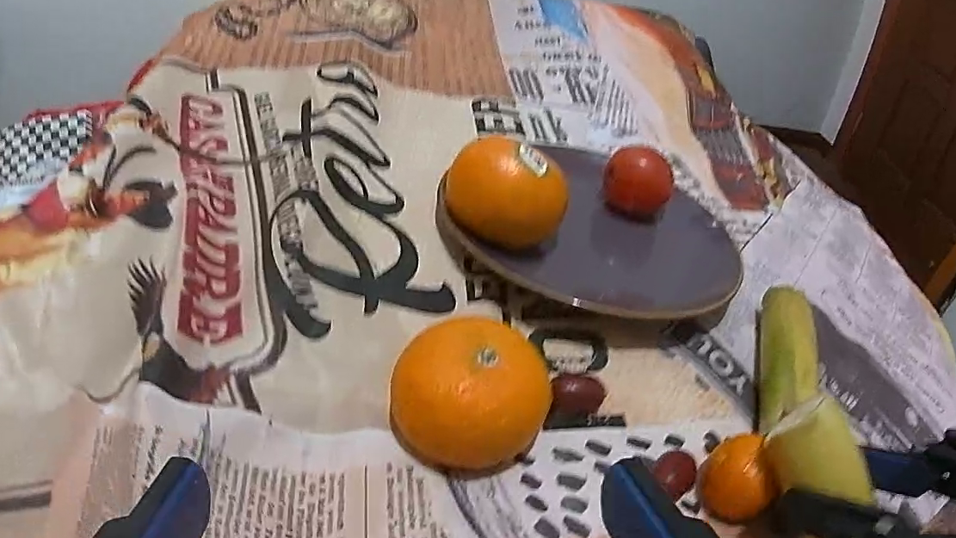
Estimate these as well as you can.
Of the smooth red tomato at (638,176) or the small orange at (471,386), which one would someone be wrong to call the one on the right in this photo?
The small orange
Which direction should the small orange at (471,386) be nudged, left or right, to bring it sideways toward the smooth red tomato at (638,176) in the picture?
Right
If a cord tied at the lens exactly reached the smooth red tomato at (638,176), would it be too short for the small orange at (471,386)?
No
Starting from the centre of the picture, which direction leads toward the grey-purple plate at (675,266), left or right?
Right
